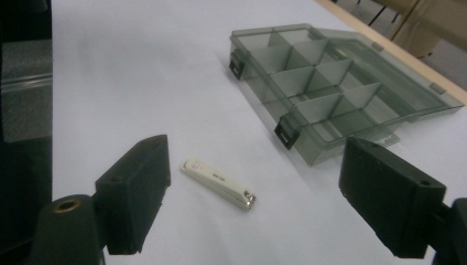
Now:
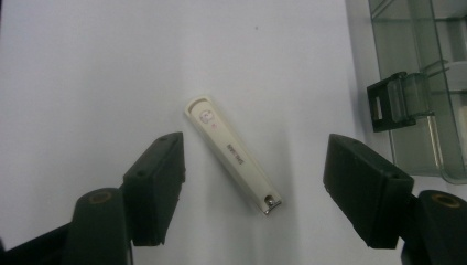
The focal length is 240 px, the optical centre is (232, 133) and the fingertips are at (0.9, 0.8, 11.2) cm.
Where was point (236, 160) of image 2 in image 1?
[220, 180]
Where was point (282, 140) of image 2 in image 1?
[242, 168]
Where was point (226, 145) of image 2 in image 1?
[211, 174]
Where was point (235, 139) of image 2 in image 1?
[216, 171]
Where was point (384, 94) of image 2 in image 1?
[282, 129]
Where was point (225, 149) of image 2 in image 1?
[211, 176]
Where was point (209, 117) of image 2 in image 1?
[197, 164]
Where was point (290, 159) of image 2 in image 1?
[250, 176]
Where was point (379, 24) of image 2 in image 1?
[267, 104]
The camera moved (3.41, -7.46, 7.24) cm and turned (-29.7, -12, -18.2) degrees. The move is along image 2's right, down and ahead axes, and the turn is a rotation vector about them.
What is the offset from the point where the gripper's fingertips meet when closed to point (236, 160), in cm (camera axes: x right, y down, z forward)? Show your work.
In image 1: (220, 180)
Lens distortion: small
With the camera's turn undone = (220, 180) rotated by (29.7, 12, 18.2) degrees = (277, 56)
Disparity in y = 56 − 160 = -104 px
Pixels from centre = 56 − 133 = -77 px
Depth = (focal length × move down − pixels from centre × move ahead) / disparity = (240 × (-7.46) − (-77) × 7.24) / (-104) = (-1790.4 − (-557.48)) / (-104) = -1232.92 / (-104) = 11.9 cm
Right of the camera = (x − centre x) × depth / focal length = (236 − 232) × 11.9 / 240 = 0.2 cm
Down from the camera = (y − centre y) × depth / focal length = (160 − 133) × 11.9 / 240 = 1.3 cm
Offset = (right, down, depth) − fingertips = (0.2, 1.3, 11.9) − (0.9, 0.8, 11.2) = (-0.7, 0.5, 0.7) cm
Would closing now pinch that exact spot? yes
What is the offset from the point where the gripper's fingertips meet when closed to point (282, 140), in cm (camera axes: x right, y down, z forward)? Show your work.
In image 1: (242, 168)
Lens distortion: small
With the camera's turn undone = (242, 168) rotated by (29.7, 12, 18.2) degrees = (305, 50)
Disparity in y = 50 − 140 = -90 px
Pixels from centre = 50 − 133 = -83 px
Depth = (focal length × move down − pixels from centre × move ahead) / disparity = (240 × (-7.46) − (-83) × 7.24) / (-90) = (-1790.4 − (-600.92)) / (-90) = -1189.48 / (-90) = 13.2 cm
Right of the camera = (x − centre x) × depth / focal length = (282 − 232) × 13.2 / 240 = 2.8 cm
Down from the camera = (y − centre y) × depth / focal length = (140 − 133) × 13.2 / 240 = 0.4 cm
Offset = (right, down, depth) − fingertips = (2.8, 0.4, 13.2) − (0.9, 0.8, 11.2) = (1.9, -0.4, 2.0) cm
Would closing now pinch that exact spot? no
